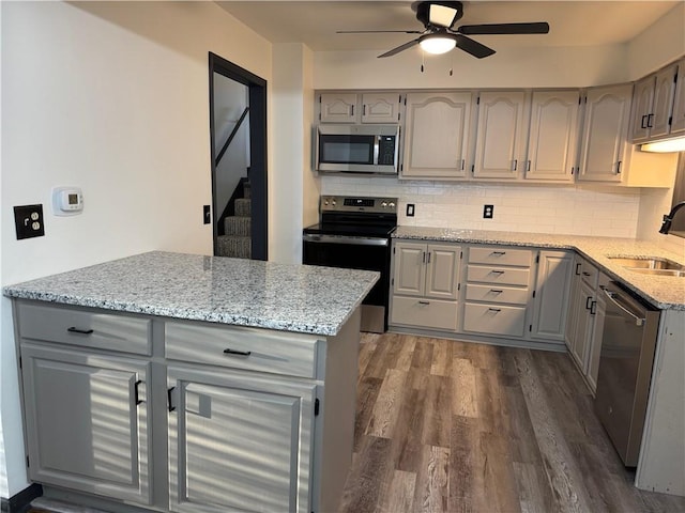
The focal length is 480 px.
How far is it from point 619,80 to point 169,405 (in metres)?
3.94

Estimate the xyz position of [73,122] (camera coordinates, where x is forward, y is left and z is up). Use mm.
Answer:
(2045, 1139, 568)

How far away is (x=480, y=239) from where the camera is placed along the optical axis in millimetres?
3854

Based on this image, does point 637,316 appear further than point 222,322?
Yes

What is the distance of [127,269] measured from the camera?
2.13 m

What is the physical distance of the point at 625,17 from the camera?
3.14 meters

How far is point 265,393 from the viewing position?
161 centimetres

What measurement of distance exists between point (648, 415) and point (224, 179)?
4.33 m

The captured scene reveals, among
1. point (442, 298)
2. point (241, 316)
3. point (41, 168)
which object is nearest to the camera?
point (241, 316)

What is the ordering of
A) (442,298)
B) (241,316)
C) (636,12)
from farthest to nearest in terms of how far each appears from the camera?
(442,298), (636,12), (241,316)

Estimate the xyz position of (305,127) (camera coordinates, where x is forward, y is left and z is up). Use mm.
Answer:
(4117, 315, 1099)

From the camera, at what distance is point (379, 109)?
4.22 m

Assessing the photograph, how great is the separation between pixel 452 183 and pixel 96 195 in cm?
311

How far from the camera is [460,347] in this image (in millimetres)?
3922

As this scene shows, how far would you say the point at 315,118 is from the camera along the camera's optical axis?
14.2ft

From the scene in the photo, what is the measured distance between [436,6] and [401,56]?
1436 mm

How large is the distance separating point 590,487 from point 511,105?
2934 millimetres

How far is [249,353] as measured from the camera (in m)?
1.59

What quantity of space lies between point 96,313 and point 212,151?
1659 millimetres

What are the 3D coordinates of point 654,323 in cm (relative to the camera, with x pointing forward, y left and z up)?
(207, -134, -29)

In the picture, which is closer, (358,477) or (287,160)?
(358,477)

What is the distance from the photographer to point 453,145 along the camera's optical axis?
4117 millimetres
